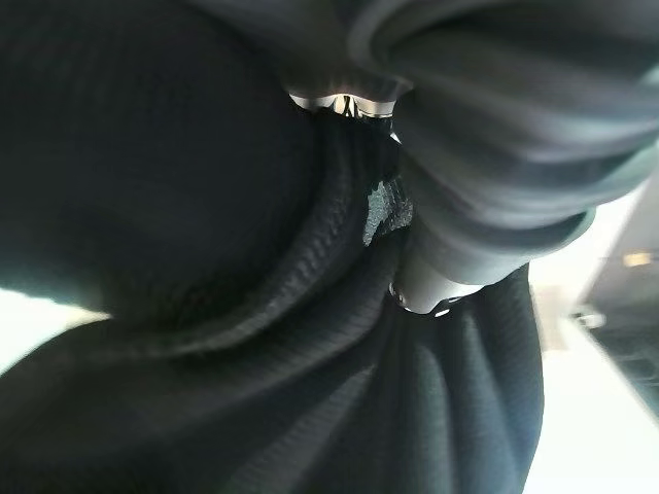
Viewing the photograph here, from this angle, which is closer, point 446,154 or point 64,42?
point 446,154

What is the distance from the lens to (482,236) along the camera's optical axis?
0.070m

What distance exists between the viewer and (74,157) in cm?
6.5

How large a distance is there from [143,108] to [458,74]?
0.214 ft

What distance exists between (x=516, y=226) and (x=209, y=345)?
0.077 meters

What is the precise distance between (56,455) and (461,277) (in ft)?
0.327

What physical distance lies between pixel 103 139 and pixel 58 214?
18 millimetres

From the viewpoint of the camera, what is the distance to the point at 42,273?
2.67 inches

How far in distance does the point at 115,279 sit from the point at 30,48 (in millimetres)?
70

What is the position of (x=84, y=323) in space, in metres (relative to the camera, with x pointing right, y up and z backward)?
(-0.061, -0.014, -0.077)

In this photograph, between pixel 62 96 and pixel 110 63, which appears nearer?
pixel 62 96

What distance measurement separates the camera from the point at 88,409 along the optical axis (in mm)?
74

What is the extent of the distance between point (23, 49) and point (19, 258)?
0.062m

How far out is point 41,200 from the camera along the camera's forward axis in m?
0.064

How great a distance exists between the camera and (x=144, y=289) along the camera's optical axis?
77 mm

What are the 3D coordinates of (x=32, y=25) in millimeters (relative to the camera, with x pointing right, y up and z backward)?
(-82, 64, -84)

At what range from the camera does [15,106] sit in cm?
6.0

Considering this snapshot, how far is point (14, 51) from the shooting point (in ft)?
0.273

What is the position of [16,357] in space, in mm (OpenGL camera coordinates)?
(-77, -22, -76)

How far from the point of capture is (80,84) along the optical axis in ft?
0.226
